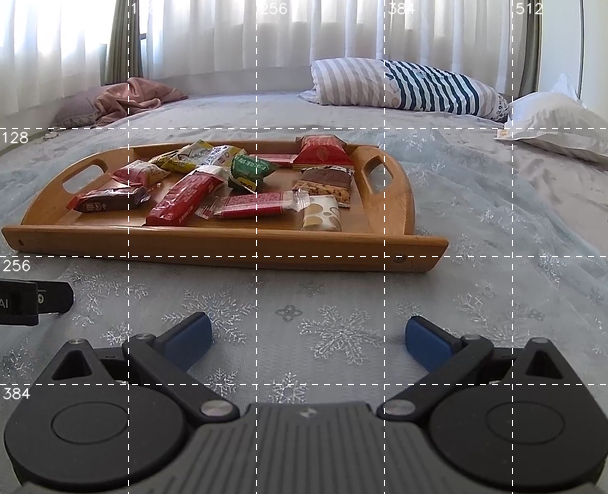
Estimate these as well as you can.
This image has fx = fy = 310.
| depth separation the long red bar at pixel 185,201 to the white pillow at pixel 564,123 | 39 cm. |
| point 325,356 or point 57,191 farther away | Point 57,191. |
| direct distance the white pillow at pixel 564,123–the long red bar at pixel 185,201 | 99 cm. |
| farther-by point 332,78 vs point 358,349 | 92 cm. |
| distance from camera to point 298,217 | 24 cm. |
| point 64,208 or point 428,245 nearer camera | Point 428,245. |
